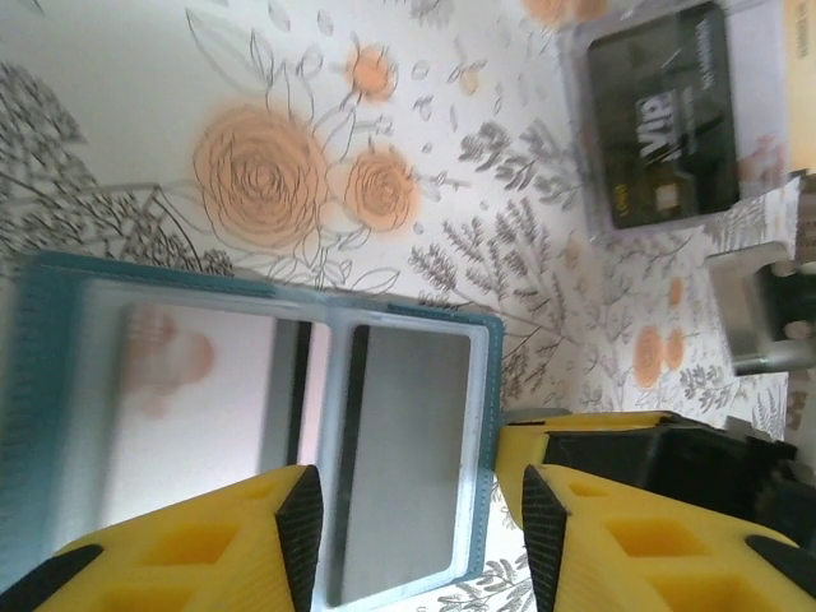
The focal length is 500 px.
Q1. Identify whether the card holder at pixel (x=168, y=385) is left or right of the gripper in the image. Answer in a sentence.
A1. For alignment with the card holder at pixel (x=168, y=385), the direction of travel is left.

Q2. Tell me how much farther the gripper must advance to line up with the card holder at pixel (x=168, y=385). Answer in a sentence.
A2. In the pointing direction, the distance still to close between the jaws and the card holder at pixel (x=168, y=385) is 33 mm.

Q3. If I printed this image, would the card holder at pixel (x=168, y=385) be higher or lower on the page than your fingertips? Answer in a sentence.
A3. In the image, the card holder at pixel (x=168, y=385) appears higher than the fingertips.

